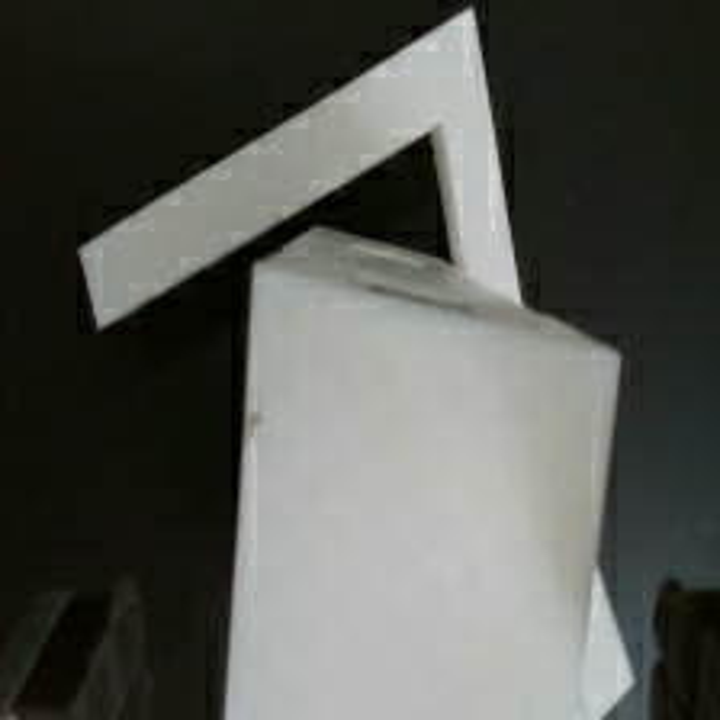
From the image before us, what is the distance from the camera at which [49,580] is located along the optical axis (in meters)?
0.252

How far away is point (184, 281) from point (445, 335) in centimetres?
19.0

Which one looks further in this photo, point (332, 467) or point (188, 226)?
point (188, 226)

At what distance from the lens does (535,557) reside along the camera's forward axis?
8.1 centimetres

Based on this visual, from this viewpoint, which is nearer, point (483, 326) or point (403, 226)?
point (483, 326)

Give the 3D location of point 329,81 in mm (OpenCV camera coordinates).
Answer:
(-16, -70, 233)

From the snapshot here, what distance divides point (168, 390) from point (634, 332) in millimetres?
226

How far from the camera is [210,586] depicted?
0.254 meters

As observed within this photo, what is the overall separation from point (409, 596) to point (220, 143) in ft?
0.612

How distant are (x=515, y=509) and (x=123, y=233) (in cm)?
18.2

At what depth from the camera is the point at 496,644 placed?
0.270ft

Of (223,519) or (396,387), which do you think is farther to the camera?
(223,519)

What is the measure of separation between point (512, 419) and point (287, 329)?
3.6 centimetres

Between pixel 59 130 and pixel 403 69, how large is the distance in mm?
157

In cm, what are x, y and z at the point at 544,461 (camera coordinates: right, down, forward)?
(2.8, 0.9, 8.0)

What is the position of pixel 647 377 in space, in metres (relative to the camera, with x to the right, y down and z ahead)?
(0.138, 0.006, 0.249)

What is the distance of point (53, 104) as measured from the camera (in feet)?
0.758

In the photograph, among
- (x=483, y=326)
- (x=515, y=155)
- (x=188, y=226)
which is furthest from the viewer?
(x=515, y=155)

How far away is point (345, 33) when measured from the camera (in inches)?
9.13

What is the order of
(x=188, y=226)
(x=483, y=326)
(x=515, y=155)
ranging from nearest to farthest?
(x=483, y=326)
(x=188, y=226)
(x=515, y=155)

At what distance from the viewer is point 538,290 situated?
24.4 centimetres

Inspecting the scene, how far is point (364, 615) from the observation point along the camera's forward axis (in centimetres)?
8.2

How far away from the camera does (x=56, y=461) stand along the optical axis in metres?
0.246
